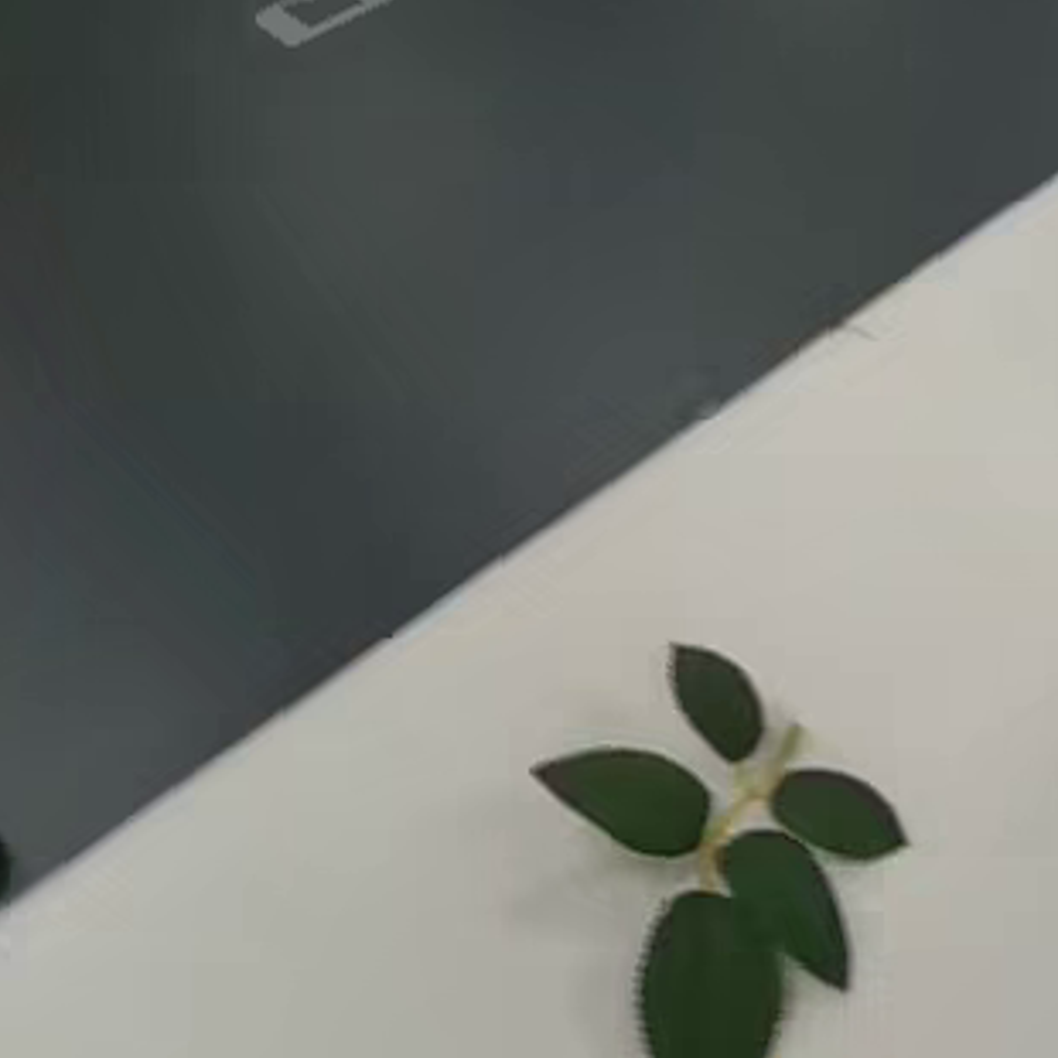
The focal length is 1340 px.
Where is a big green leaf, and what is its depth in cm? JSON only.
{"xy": [708, 984], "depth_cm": 40.5}
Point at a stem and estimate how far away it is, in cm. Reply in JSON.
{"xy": [786, 749], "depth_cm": 46.0}
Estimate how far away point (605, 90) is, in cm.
207.6
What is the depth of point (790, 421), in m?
0.56
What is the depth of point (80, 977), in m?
0.43
